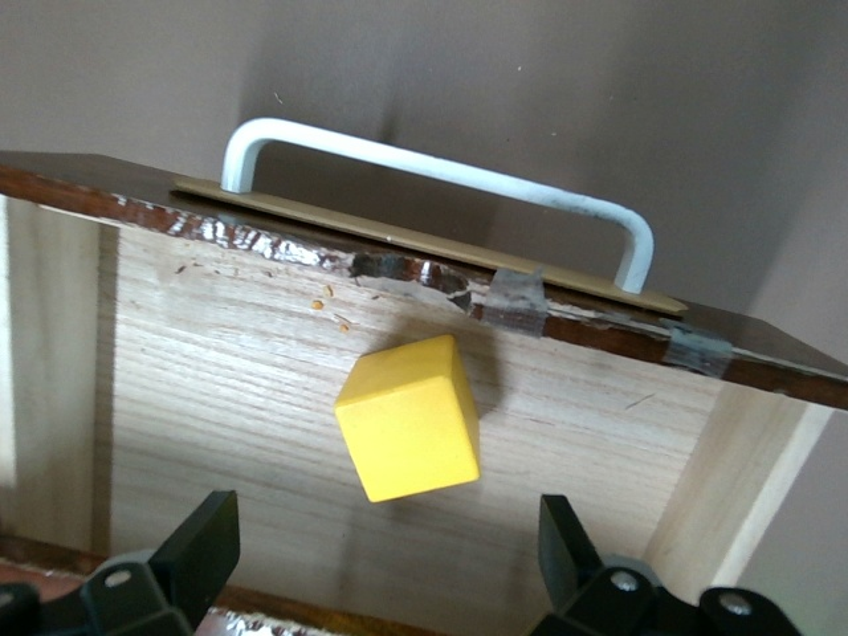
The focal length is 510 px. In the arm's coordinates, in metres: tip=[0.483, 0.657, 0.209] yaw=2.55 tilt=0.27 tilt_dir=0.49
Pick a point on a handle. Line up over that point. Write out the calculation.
Handle: at (255, 133)
Spot straight below the gripper: (412, 432)
Gap right in the image ≈ -0.060 m
Gap up in the image ≈ 0.113 m
Image right, in the arm's axes = (cos(yaw), sin(yaw)) = (cos(2.55), sin(2.55)) = (-0.830, 0.558)
Image up, in the arm's axes = (-sin(yaw), cos(yaw)) = (-0.558, -0.830)
Move = gap right × image right + gap up × image up = -0.060 × (-0.830, 0.558) + 0.113 × (-0.558, -0.830) = (-0.013, -0.127) m
Target = tip + move = (0.483, 0.657) + (-0.013, -0.127) = (0.470, 0.530) m
Length of the move = √((-0.013)² + (-0.127)²) = 0.128 m
Lined up before the move (within 0.02 m)? 0.128 ≥ 0.02, so no
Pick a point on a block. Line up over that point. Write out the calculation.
Block: at (404, 404)
Spot straight below the gripper: (412, 432)
Gap right in the image ≈ -0.003 m
Gap up in the image ≈ 0.012 m
Image right, in the arm's axes = (cos(yaw), sin(yaw)) = (cos(2.55), sin(2.55)) = (-0.830, 0.558)
Image up, in the arm's axes = (-sin(yaw), cos(yaw)) = (-0.558, -0.830)
Move = gap right × image right + gap up × image up = -0.003 × (-0.830, 0.558) + 0.012 × (-0.558, -0.830) = (-0.004, -0.012) m
Target = tip + move = (0.483, 0.657) + (-0.004, -0.012) = (0.479, 0.645) m
Length of the move = √((-0.004)² + (-0.012)²) = 0.013 m
Lined up before the move (within 0.02 m)? 0.013 < 0.02, so yes
